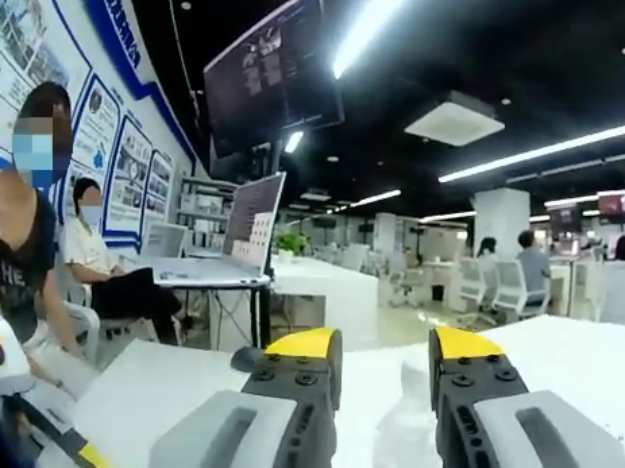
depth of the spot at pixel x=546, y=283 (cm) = 220.4
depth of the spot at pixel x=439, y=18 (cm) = 172.2
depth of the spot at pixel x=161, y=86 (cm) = 269.6
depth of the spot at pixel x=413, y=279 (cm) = 460.0
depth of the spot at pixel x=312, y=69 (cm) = 58.4
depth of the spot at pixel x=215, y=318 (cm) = 178.5
